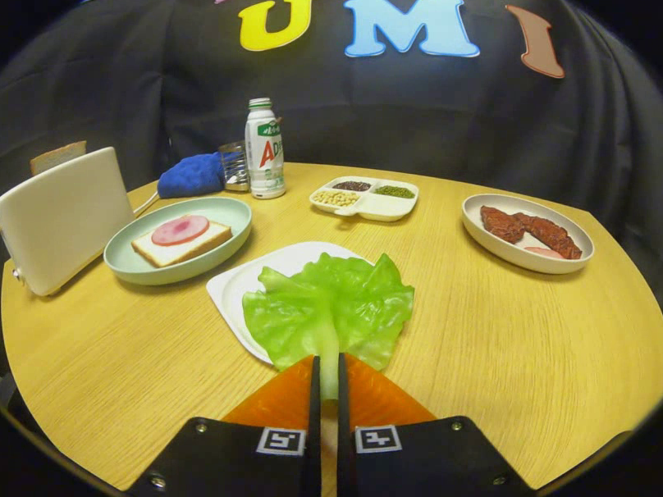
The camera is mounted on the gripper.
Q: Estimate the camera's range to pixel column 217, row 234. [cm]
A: About 32.5 cm.
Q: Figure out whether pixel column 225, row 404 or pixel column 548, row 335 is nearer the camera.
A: Pixel column 225, row 404.
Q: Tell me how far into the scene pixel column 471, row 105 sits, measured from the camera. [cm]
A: About 54.2 cm.
